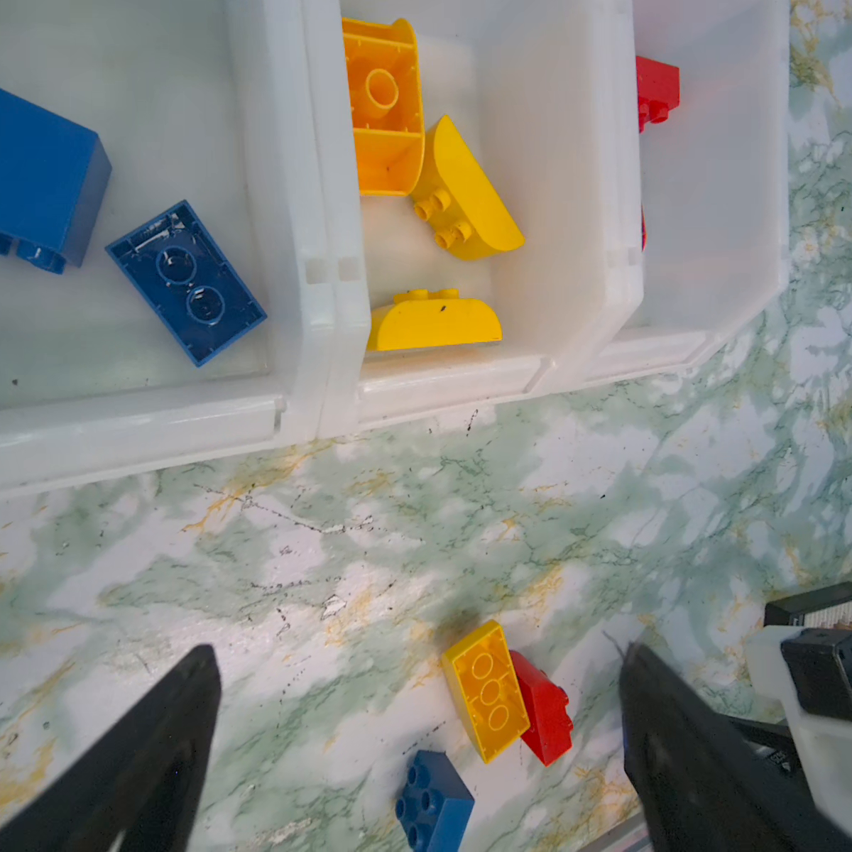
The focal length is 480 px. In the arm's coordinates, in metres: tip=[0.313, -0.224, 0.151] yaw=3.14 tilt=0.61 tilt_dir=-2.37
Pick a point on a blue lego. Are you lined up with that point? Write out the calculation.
Blue lego: pixel (25, 172)
Spot straight below the gripper: (275, 499)
Gap right in the picture ≈ -0.079 m
Gap up in the picture ≈ 0.112 m
Picture right, in the arm's axes = (cos(yaw), sin(yaw)) = (cos(3.14), sin(3.14)) = (-1.000, 0.002)
Picture up, in the arm's axes = (-sin(yaw), cos(yaw)) = (-0.002, -1.000)
Move = gap right × picture right + gap up × picture up = -0.079 × (-1.000, 0.002) + 0.112 × (-0.002, -1.000) = (0.079, -0.112) m
New position = tip + move = (0.313, -0.224) + (0.079, -0.112) = (0.392, -0.336) m
Length of the move = √(0.079² + (-0.112)²) = 0.137 m
Lined up (within 0.02 m)? 0.137 ≥ 0.02, so no
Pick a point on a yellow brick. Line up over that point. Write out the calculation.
Yellow brick: pixel (480, 672)
Spot straight below the gripper: (275, 499)
Gap right in the picture ≈ 0.097 m
Gap up in the picture ≈ -0.093 m
Picture right, in the arm's axes = (cos(yaw), sin(yaw)) = (cos(3.14), sin(3.14)) = (-1.000, 0.002)
Picture up, in the arm's axes = (-sin(yaw), cos(yaw)) = (-0.002, -1.000)
Move = gap right × picture right + gap up × picture up = 0.097 × (-1.000, 0.002) + (-0.093) × (-0.002, -1.000) = (-0.097, 0.093) m
New position = tip + move = (0.313, -0.224) + (-0.097, 0.093) = (0.216, -0.131) m
Length of the move = √((-0.097)² + 0.093²) = 0.134 m
Lined up already (within 0.02 m)? 0.134 ≥ 0.02, so no
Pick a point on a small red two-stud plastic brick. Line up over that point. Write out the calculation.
Small red two-stud plastic brick: pixel (546, 738)
Spot straight below the gripper: (275, 499)
Gap right in the picture ≈ 0.133 m
Gap up in the picture ≈ -0.131 m
Picture right, in the arm's axes = (cos(yaw), sin(yaw)) = (cos(3.14), sin(3.14)) = (-1.000, 0.002)
Picture up, in the arm's axes = (-sin(yaw), cos(yaw)) = (-0.002, -1.000)
Move = gap right × picture right + gap up × picture up = 0.133 × (-1.000, 0.002) + (-0.131) × (-0.002, -1.000) = (-0.133, 0.131) m
New position = tip + move = (0.313, -0.224) + (-0.133, 0.131) = (0.180, -0.093) m
Length of the move = √((-0.133)² + 0.131²) = 0.187 m
Lined up already (within 0.02 m)? 0.187 ≥ 0.02, so no
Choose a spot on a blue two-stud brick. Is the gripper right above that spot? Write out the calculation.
Blue two-stud brick: pixel (432, 803)
Spot straight below the gripper: (275, 499)
Gap right in the picture ≈ 0.066 m
Gap up in the picture ≈ -0.143 m
Picture right, in the arm's axes = (cos(yaw), sin(yaw)) = (cos(3.14), sin(3.14)) = (-1.000, 0.002)
Picture up, in the arm's axes = (-sin(yaw), cos(yaw)) = (-0.002, -1.000)
Move = gap right × picture right + gap up × picture up = 0.066 × (-1.000, 0.002) + (-0.143) × (-0.002, -1.000) = (-0.066, 0.143) m
New position = tip + move = (0.313, -0.224) + (-0.066, 0.143) = (0.247, -0.081) m
Length of the move = √((-0.066)² + 0.143²) = 0.157 m
Lined up (within 0.02 m)? 0.157 ≥ 0.02, so no
